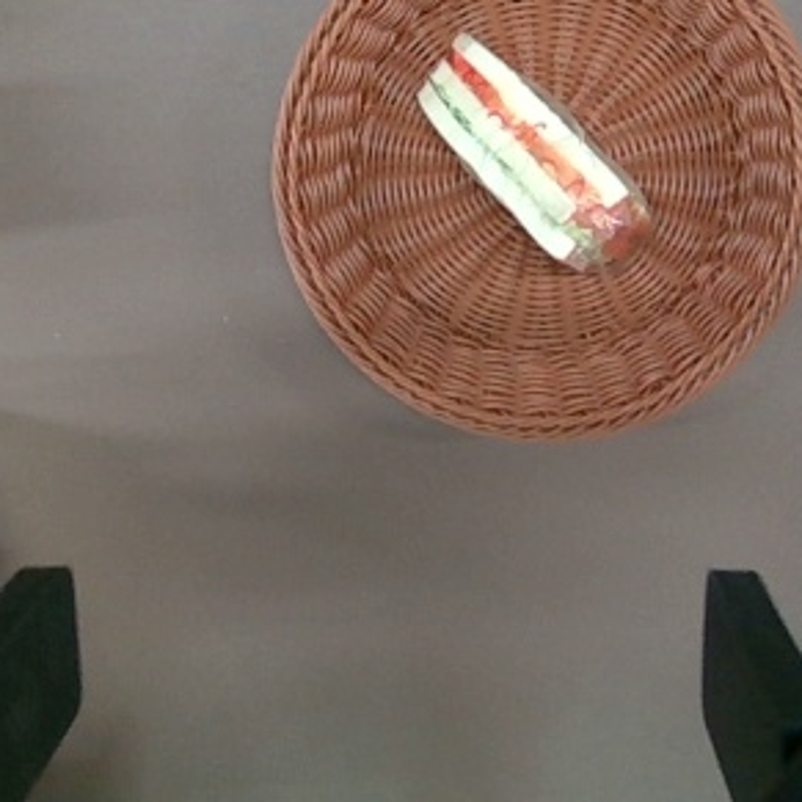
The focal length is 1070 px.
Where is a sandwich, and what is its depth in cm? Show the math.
Position in the image: (533, 147)
Endpoints: (488, 191), (569, 116)
Size in pixels = sqrt((569 - 488)^2 + (191 - 116)^2) = 110 px
Physical size ≈ 5.4 cm
Depth = focal length * physical size / size in pixels = 1070 * 5.4 / 110 = 52.5 cm
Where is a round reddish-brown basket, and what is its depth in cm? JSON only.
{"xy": [387, 315], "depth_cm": 61.3}
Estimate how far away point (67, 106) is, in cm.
62.6
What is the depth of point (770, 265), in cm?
58.0
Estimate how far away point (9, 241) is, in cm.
64.0
